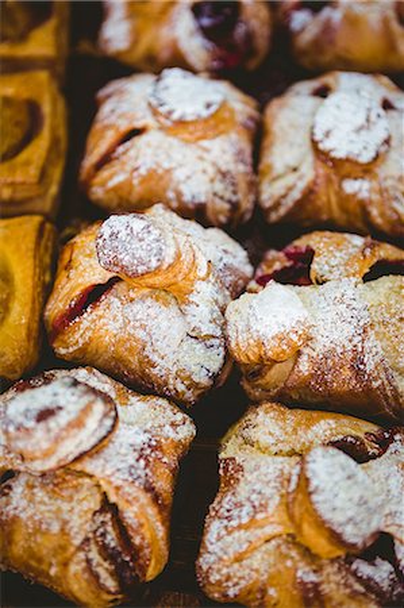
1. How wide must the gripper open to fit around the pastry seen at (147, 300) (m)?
around 0.089 m
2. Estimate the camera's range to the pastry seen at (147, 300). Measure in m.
around 0.518 m
